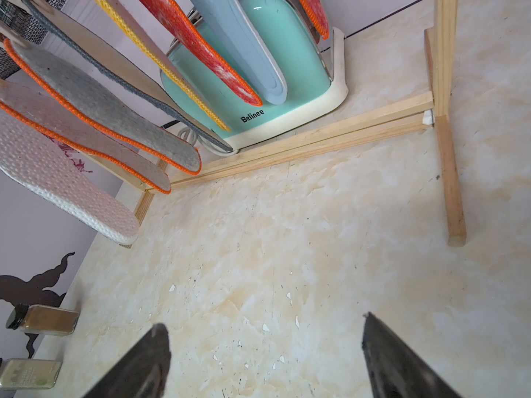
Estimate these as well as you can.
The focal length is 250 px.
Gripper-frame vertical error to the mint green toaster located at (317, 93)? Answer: up: 5.0 cm
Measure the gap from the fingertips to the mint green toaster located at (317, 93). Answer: roughly 33.1 cm
